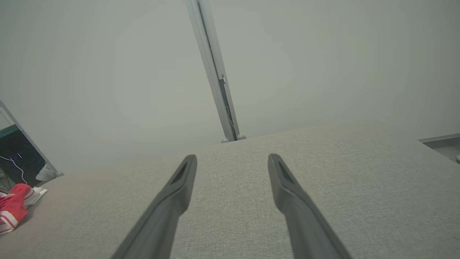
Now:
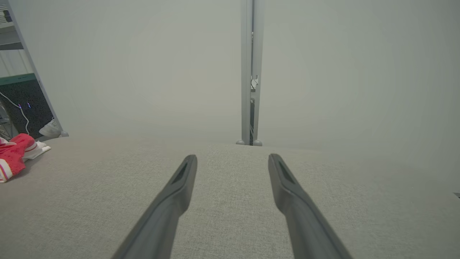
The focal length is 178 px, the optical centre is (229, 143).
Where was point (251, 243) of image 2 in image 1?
[228, 225]
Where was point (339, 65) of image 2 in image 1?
[294, 46]
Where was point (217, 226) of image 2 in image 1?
[199, 219]
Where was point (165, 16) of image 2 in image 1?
[123, 42]
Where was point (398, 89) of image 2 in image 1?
[354, 54]
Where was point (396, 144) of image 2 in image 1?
[367, 106]
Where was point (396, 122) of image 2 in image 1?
[362, 85]
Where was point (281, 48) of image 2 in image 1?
[237, 44]
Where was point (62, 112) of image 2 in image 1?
[52, 154]
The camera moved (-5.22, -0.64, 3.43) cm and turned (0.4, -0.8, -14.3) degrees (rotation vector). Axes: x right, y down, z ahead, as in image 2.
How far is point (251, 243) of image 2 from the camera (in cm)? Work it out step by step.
Match in image 1: (228, 225)
Lens distortion: small
Corrected for the turn = (228, 225) rotated by (-0.4, 0.8, 14.3) degrees = (210, 224)
Parallax in x = 210 - 251 = -41 px
Pixels from centre = 210 - 229 = -19 px
Depth = (focal length · move right - pixels from centre · move ahead) / parallax = (178 · (-5.22) - (-19) · 3.43) / (-41) = (-929.16 - (-65.17)) / (-41) = -863.99 / (-41) = 21.1 cm
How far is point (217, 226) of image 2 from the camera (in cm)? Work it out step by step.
Match in image 1: (199, 219)
Lens distortion: small
Corrected for the turn = (199, 219) rotated by (-0.4, 0.8, 14.3) degrees = (183, 211)
Parallax in x = 183 - 217 = -34 px
Pixels from centre = 183 - 229 = -46 px
Depth = (focal length · move right - pixels from centre · move ahead) / parallax = (178 · (-5.22) - (-46) · 3.43) / (-34) = (-929.16 - (-157.78)) / (-34) = -771.38 / (-34) = 22.7 cm
